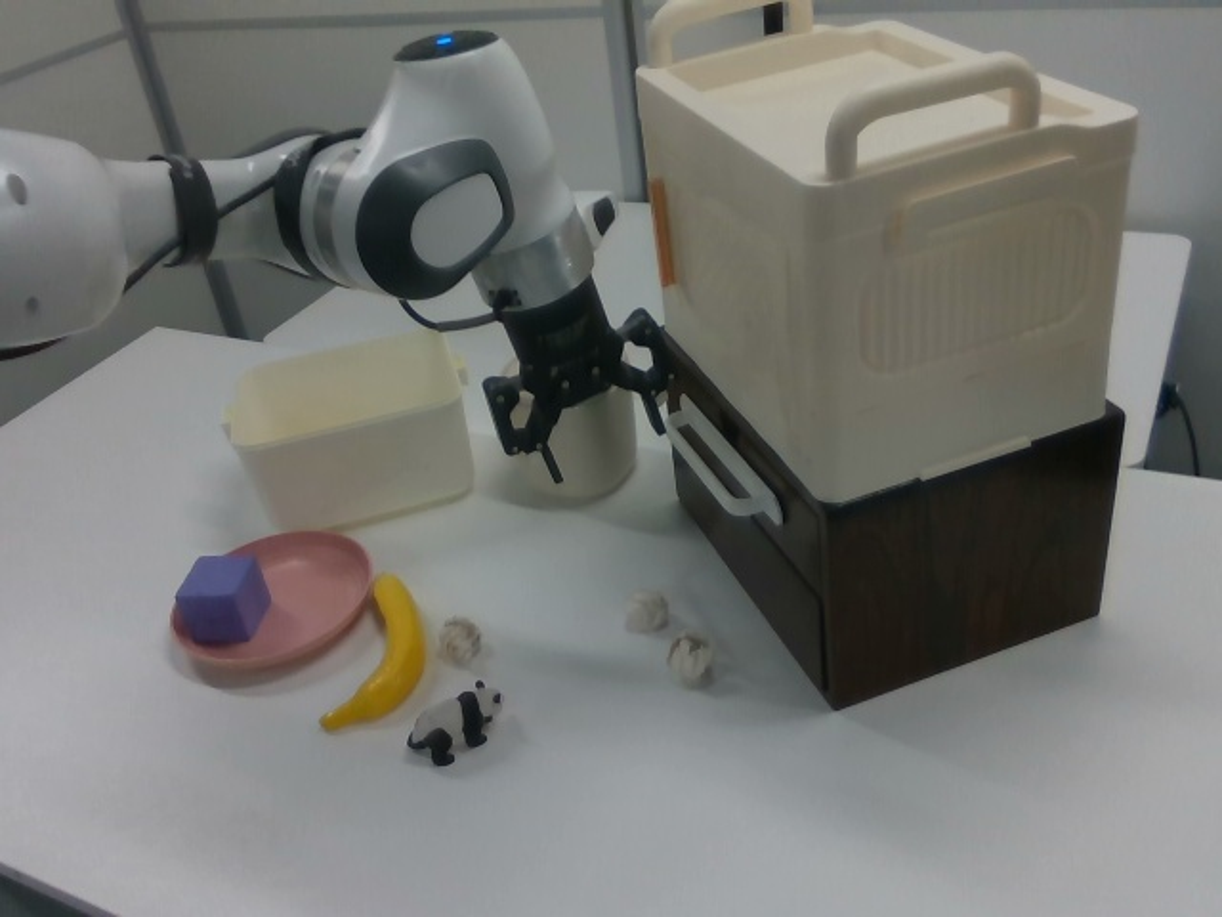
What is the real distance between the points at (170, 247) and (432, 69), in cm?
19.3
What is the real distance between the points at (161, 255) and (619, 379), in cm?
34.1
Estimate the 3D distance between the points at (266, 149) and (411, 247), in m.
0.15
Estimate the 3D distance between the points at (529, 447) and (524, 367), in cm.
7.2
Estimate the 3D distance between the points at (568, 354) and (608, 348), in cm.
4.9
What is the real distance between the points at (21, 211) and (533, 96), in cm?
33.4
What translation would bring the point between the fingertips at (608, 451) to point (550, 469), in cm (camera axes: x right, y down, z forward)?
-4.5, 1.4, -2.3
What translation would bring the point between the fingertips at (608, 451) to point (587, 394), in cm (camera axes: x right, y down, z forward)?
-1.6, -4.4, -4.8
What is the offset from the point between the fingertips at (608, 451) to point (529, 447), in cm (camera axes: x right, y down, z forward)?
-6.1, -0.3, -3.5
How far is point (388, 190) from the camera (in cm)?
68.7
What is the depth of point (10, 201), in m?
0.53
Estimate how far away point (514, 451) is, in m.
0.90
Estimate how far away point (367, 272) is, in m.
0.70
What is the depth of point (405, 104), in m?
0.71
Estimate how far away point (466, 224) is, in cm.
71.5
